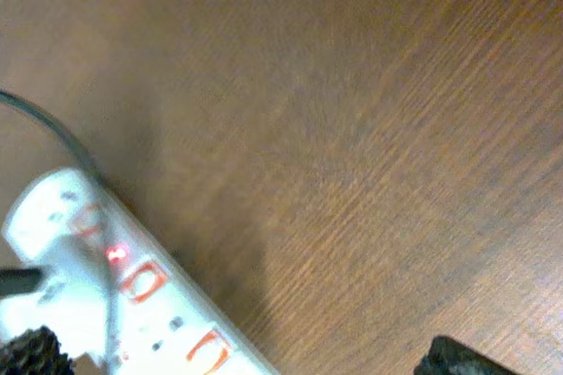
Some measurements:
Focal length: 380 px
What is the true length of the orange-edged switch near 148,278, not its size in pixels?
25 mm
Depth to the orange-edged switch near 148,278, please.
214 mm
